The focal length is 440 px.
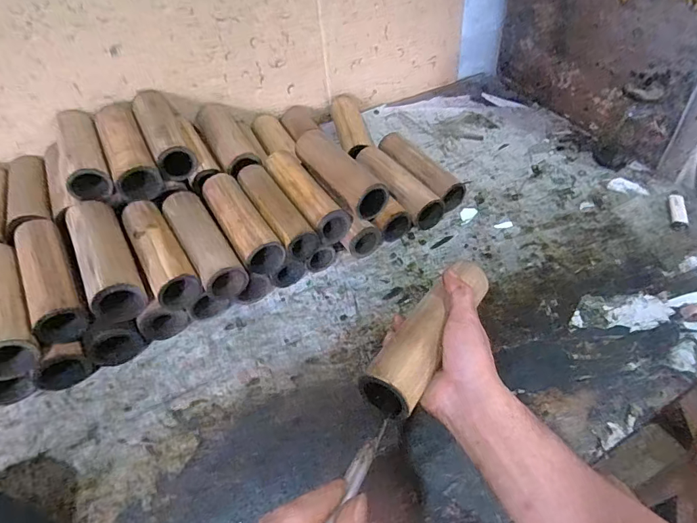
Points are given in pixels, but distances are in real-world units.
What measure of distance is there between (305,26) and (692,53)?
1.995 ft

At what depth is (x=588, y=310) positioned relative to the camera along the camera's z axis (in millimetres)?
552

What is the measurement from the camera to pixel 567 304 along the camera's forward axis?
56.5 cm

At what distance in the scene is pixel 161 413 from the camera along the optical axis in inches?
19.94

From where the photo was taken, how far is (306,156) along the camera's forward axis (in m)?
0.679

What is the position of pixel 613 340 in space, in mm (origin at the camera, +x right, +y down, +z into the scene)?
(328, 98, 519)

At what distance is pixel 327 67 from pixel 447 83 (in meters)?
0.292

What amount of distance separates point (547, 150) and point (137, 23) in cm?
69.1

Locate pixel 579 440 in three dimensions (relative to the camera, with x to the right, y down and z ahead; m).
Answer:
(0.240, 0.186, 0.440)

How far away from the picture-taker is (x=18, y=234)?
582 mm

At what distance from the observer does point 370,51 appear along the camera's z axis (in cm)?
85.1

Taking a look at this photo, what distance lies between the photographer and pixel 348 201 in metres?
0.623

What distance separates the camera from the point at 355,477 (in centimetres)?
28.4

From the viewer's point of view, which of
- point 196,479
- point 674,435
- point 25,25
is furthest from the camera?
point 674,435

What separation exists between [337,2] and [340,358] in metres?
0.611

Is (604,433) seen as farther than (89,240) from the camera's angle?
No

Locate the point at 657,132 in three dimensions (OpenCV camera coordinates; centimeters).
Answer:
(51.4, -21.4, 69.0)

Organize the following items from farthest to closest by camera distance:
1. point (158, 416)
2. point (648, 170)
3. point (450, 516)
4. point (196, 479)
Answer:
point (648, 170)
point (158, 416)
point (196, 479)
point (450, 516)

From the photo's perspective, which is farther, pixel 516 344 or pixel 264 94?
pixel 264 94

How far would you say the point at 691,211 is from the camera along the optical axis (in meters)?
0.652

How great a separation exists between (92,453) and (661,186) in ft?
2.896

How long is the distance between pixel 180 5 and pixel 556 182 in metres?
0.651

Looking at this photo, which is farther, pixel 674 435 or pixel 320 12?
pixel 674 435
